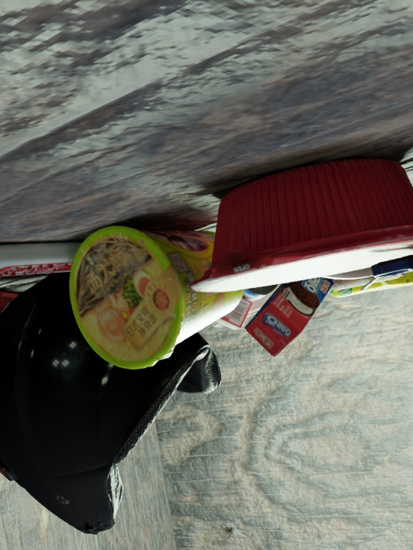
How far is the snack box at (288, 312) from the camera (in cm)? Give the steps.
Opposite edges: (326, 278), (264, 348)
Real size: about 12.7 cm
Size in pixels = sqrt((326 - 264)^2 + (348 - 278)^2) = 94 px
Focal length: about 700 px
Distance = focal length * real size / size in pixels = 700 * 12.7 / 94 = 94.6 cm
